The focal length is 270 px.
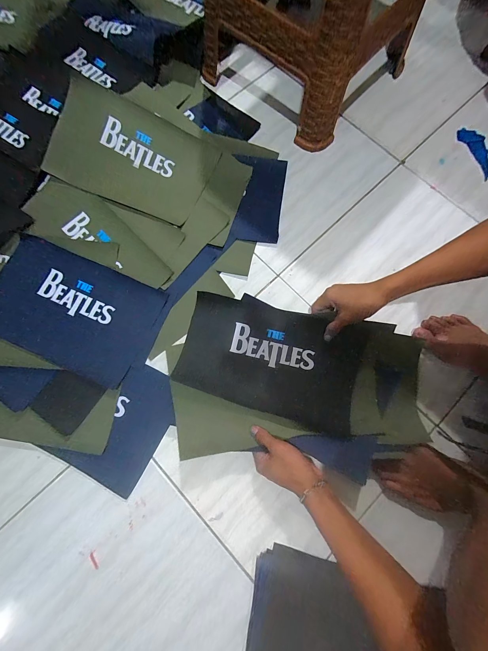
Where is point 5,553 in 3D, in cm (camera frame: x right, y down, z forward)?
(-37.8, 36.1, 42.7)

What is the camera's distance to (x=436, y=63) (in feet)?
2.291

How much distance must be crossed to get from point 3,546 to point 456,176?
112.7 centimetres

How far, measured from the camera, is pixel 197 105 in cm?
62.8

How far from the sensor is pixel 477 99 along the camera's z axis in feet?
2.172

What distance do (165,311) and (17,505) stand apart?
0.400 meters

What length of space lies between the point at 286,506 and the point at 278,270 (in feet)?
1.410

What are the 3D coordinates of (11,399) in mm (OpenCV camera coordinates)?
(-410, 131, 473)

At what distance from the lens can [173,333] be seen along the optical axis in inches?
20.00

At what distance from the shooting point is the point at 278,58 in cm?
53.1

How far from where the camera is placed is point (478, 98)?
25.99 inches

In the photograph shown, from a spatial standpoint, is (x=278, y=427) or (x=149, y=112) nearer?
(x=278, y=427)

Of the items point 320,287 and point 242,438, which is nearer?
point 242,438

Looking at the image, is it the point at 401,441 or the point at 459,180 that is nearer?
the point at 401,441

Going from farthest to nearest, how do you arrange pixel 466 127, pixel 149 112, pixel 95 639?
pixel 466 127 > pixel 149 112 > pixel 95 639

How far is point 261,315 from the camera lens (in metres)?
0.506

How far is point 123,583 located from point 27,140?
2.954 feet

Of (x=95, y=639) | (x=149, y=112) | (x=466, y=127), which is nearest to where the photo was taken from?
(x=95, y=639)

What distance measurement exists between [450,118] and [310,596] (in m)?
1.041

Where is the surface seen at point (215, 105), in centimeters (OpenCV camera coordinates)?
(-6.7, -52.3, 63.8)

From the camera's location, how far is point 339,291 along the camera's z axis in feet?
1.474

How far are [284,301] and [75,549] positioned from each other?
0.549m

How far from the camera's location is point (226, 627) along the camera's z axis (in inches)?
16.73
